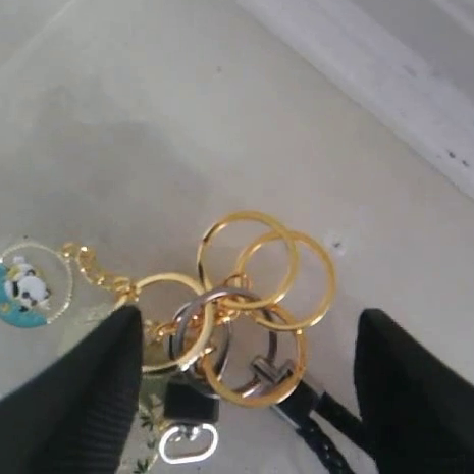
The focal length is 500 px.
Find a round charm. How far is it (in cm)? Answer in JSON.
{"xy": [31, 277], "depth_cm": 16.2}
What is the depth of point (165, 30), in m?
0.175
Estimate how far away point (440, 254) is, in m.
0.170
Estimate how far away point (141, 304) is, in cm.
16.1
